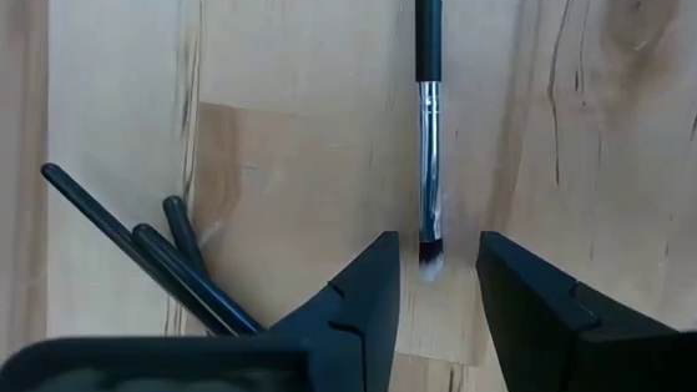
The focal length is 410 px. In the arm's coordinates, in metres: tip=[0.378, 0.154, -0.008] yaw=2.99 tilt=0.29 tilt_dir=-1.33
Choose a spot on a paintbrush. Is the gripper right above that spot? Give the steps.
Paintbrush: at (427, 101)
Spot straight below the gripper: (446, 244)
Error right in the picture ≈ -0.005 m
Error up in the picture ≈ 0.038 m
Picture right, in the arm's axes = (cos(yaw), sin(yaw)) = (cos(2.99), sin(2.99)) = (-0.989, 0.151)
Picture up, in the arm's axes = (-sin(yaw), cos(yaw)) = (-0.151, -0.989)
Move = error right × picture right + error up × picture up = -0.005 × (-0.989, 0.151) + 0.038 × (-0.151, -0.989) = (-0.001, -0.038) m
Goal = tip + move = (0.378, 0.154) + (-0.001, -0.038) = (0.377, 0.116) m
Length of the move = √((-0.001)² + (-0.038)²) = 0.038 m
Lined up (within 0.02 m)? 0.038 ≥ 0.02, so no
